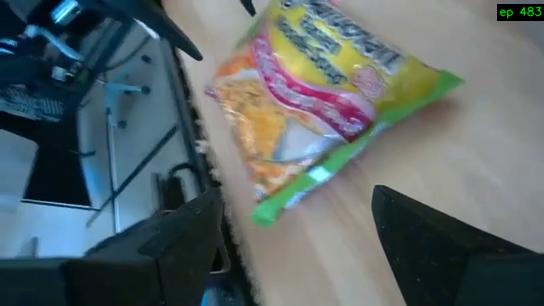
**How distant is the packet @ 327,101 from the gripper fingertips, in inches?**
2.2 inches

